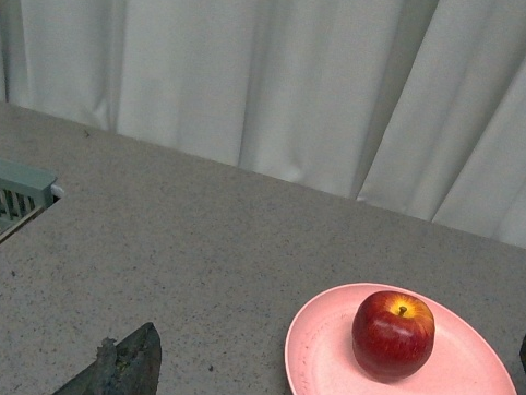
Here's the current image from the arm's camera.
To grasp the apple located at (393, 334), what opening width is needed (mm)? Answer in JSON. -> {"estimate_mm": 72}
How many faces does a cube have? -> Six faces.
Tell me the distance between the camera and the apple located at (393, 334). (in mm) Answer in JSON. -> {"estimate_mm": 376}
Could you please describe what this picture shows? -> The picture shows a speckled grey tabletop with a red apple on a pink plate, part of a grey-green slatted container at the left edge, dark gripper parts in the foreground, and a pale curtain behind.
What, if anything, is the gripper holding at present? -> Nothing visible.
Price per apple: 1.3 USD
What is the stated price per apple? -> The stated price is 1.3 USD per apple.
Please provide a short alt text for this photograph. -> A red apple rests on a pink plate on a speckled grey surface.
